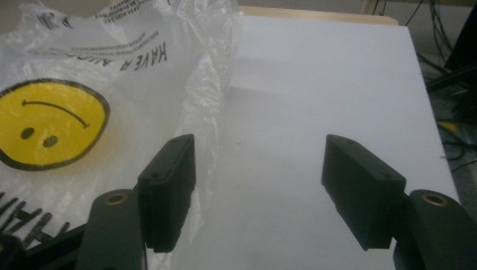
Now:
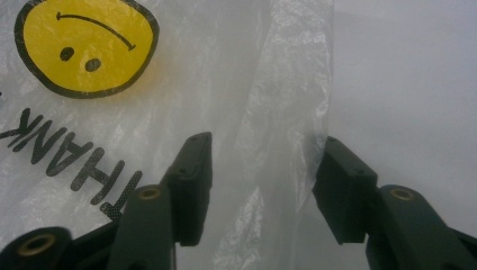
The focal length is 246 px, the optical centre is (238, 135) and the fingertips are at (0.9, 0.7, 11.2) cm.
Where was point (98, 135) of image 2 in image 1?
[48, 202]
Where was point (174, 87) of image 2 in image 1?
[118, 157]
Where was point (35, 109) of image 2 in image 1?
out of view
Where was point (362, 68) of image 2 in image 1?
[271, 132]
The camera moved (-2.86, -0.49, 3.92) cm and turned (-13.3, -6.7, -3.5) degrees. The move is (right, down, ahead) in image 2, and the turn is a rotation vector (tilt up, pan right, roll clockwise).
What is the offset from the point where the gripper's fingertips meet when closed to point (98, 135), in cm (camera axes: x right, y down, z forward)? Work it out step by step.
Same point in image 1: (48, 202)
Lens distortion: small
With the camera's turn undone = (48, 202) rotated by (13.3, 6.7, 3.5) degrees = (93, 131)
Shift in x = 93 − 98 = -5 px, too small to triangulate
Depth by eye ≈ 16.9 cm
Right of the camera = (x − centre x) × depth ÷ focal length = (98 − 238) × 16.9 ÷ 246 = -9.6 cm
Down from the camera = (y − centre y) × depth ÷ focal length = (135 − 135) × 16.9 ÷ 246 = 0.0 cm
Offset = (right, down, depth) − fingertips = (-9.6, 0.0, 16.9) − (0.9, 0.7, 11.2) = (-10.5, -0.7, 5.7) cm
Would closing now pinch that exact spot? no
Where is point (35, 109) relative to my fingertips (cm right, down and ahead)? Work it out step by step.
Same point in image 1: out of view, so can't triangulate
Depth by eye ≈ 18.3 cm
Right of the camera ≈ -15.3 cm
Down from the camera ≈ -1.9 cm
Offset = (right, down, depth) − fingertips = (-15.3, -1.9, 18.3) − (0.9, 0.7, 11.2) = (-16.2, -2.6, 7.1) cm
Would closing now pinch that exact spot? no
